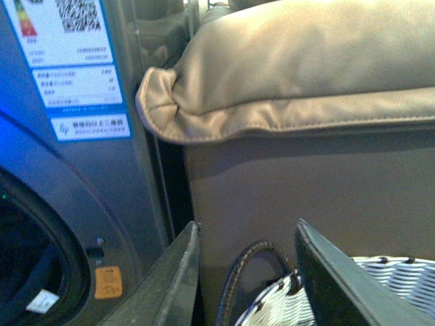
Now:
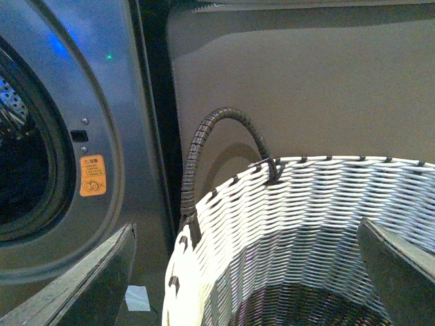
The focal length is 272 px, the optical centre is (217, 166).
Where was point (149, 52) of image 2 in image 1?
[167, 179]
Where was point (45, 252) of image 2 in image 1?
out of view
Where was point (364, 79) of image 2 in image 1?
[385, 195]
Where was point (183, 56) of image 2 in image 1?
[201, 180]
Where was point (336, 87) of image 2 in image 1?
[356, 202]
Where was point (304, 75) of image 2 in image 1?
[324, 193]
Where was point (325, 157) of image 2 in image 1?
hidden
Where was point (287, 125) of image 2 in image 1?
hidden
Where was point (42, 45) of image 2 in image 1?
[57, 182]
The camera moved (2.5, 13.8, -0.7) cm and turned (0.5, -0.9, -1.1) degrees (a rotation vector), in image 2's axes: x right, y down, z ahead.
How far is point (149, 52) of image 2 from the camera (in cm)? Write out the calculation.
Match in image 1: (167, 179)
Lens distortion: small
Without the rotation = (167, 179) rotated by (-0.5, 0.9, 1.1) degrees = (171, 180)
Disparity in y = 180 - 52 = 128 px
Pixels from centre = 180 - 166 = 14 px
Depth = (focal length * move down - pixels from centre * move ahead) / disparity = (272 * 13.8 - 14 * (-0.7)) / 128 = (3753.6 - (-9.8)) / 128 = 3763.4 / 128 = 29.4 cm
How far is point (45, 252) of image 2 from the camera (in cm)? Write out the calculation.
Match in image 1: out of view, so can't triangulate
Depth ~ 43.3 cm
